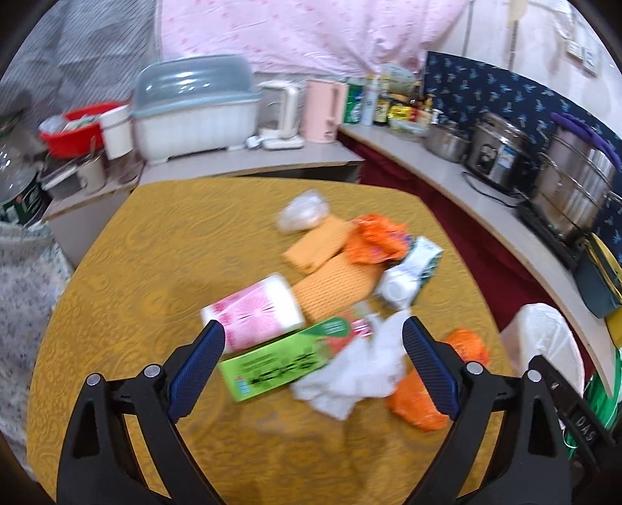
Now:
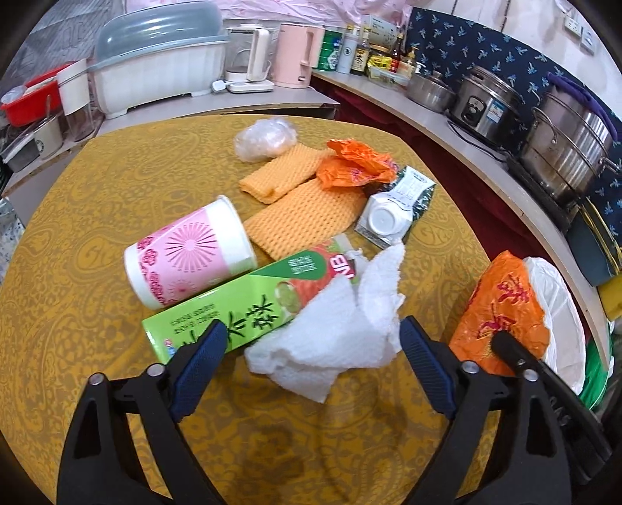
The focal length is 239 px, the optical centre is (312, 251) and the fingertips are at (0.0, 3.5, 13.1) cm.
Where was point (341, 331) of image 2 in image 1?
[360, 370]
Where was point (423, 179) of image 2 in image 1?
[431, 247]
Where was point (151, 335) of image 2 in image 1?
[226, 373]
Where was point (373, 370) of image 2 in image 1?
[384, 400]
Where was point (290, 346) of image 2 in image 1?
[325, 382]
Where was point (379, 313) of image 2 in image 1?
[387, 361]
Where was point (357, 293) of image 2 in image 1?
[371, 347]
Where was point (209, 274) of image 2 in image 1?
[269, 333]
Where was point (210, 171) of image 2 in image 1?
[256, 240]
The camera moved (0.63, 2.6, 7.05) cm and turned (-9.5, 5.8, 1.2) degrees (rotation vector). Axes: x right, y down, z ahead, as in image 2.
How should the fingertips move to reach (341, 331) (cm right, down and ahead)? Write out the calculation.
In image 1: (360, 370)
Lens distortion: too large to triangulate
Depth ≈ 13.1 cm
Right of the camera ≈ 1.7 cm
Down from the camera ≈ 4.6 cm
From the fingertips = (right, down, depth) - fingertips = (1.7, 4.6, 13.1) - (0.0, 3.5, 13.1) = (1.7, 1.1, 0.0) cm
If I closed now, would that point be between the fingertips? maybe
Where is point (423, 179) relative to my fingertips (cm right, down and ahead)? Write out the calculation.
In image 1: (431, 247)
Lens distortion: too large to triangulate
Depth ≈ 26.6 cm
Right of the camera ≈ 13.9 cm
Down from the camera ≈ -9.1 cm
From the fingertips = (right, down, depth) - fingertips = (13.9, -9.1, 26.6) - (0.0, 3.5, 13.1) = (13.9, -12.6, 13.5) cm
If I closed now, would that point be between the fingertips? no
